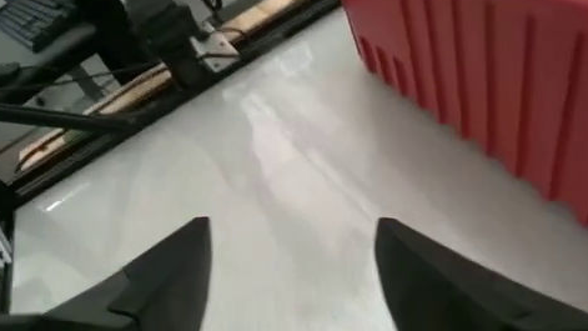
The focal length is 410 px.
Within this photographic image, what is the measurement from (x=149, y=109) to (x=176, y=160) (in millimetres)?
128

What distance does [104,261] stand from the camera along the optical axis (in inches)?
20.35

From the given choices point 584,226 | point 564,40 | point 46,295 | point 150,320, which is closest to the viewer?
point 150,320

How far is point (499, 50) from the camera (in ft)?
1.023

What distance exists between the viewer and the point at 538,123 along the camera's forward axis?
32.4cm

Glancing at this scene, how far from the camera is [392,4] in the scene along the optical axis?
398mm

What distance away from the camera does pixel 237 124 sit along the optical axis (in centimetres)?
62.3

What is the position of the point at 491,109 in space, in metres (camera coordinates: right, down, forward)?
(0.170, -0.049, 0.369)

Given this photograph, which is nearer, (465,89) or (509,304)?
(509,304)

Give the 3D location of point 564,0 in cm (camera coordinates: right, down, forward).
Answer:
(14.3, -8.8, 22.8)

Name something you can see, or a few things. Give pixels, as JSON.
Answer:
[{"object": "keyboard", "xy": [41, 16]}]

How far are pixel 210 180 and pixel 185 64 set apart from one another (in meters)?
0.218

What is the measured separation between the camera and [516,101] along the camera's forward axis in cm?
33.1

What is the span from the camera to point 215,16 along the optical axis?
837 mm

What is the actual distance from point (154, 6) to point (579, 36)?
1.650 feet

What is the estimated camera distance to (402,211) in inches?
17.04

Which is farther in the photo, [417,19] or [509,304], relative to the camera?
[417,19]

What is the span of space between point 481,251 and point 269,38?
501 mm
